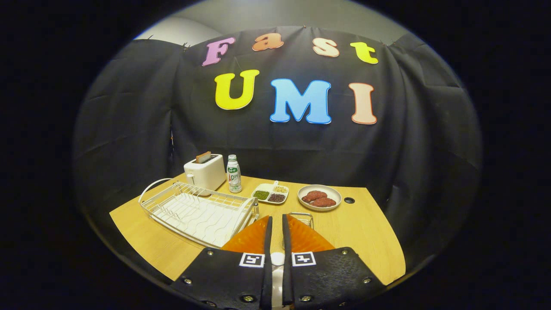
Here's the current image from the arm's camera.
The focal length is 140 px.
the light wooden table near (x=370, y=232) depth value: 35.1 cm
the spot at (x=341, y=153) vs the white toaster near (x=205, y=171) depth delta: 20.8 cm
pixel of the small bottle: (x=233, y=173)
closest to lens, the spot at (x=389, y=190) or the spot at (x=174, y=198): The spot at (x=174, y=198)
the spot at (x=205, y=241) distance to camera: 26.6 cm
